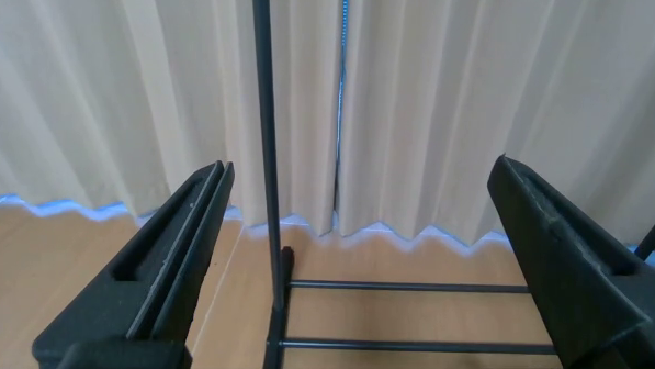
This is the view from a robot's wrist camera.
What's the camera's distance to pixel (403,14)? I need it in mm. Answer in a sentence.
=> The z-distance from the camera to pixel (403,14) is 718 mm.
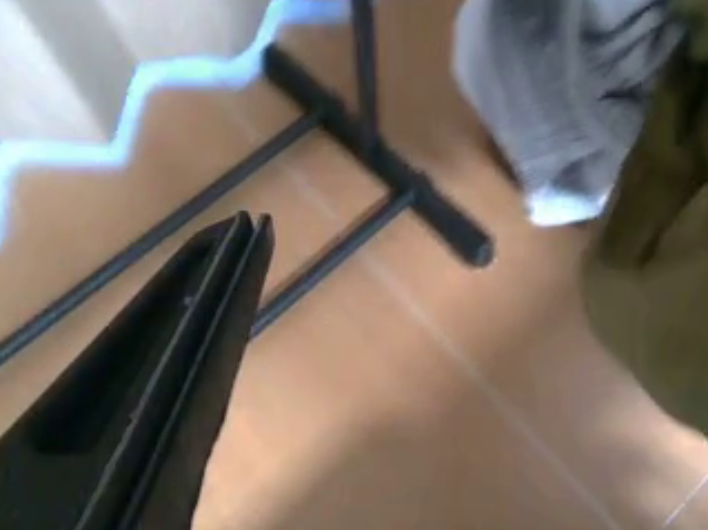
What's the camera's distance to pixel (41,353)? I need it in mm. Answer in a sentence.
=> The z-distance from the camera to pixel (41,353) is 840 mm.
